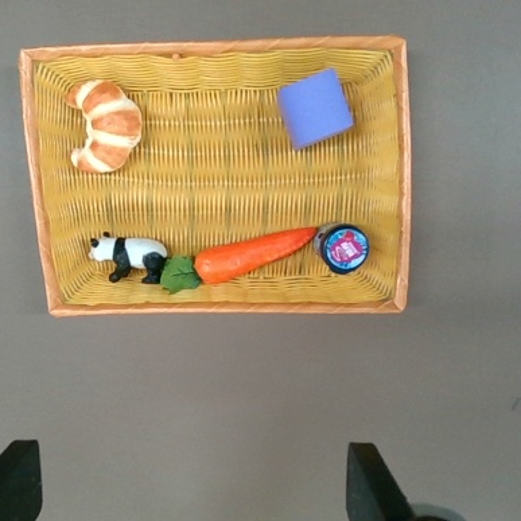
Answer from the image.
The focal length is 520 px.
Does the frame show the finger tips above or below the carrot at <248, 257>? Below.
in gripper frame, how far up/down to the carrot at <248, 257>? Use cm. Up: 4.5 cm.
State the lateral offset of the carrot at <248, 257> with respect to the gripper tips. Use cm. Right: 3.4 cm.
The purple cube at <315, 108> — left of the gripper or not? No.
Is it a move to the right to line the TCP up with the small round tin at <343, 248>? Yes.
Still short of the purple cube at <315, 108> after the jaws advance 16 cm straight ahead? Yes.
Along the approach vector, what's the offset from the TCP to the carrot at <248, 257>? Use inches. 17.2 in.
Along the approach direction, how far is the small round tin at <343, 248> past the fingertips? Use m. 0.369 m.
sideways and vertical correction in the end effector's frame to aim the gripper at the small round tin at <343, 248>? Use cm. Right: 12.8 cm; up: 5.8 cm.
